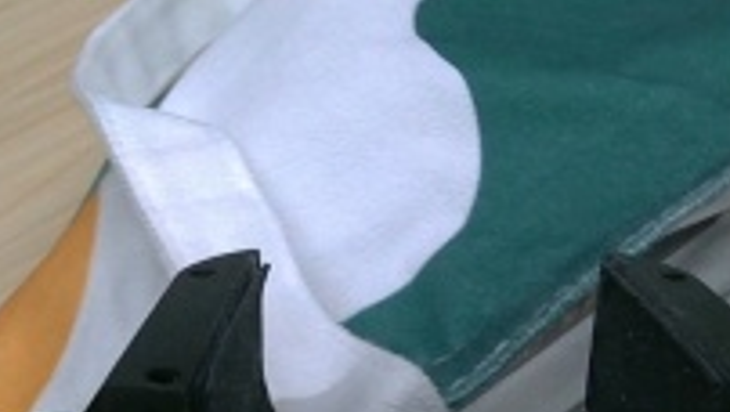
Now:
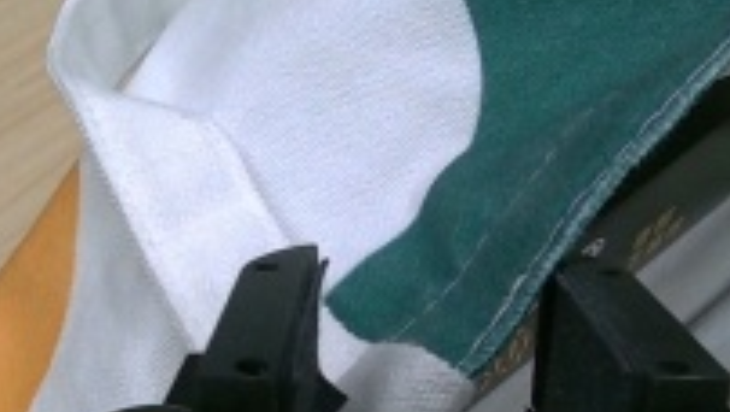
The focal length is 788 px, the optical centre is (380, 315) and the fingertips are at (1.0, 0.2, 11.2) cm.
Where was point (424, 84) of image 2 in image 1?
[430, 166]
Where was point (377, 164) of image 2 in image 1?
[381, 227]
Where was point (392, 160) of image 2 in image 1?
[395, 226]
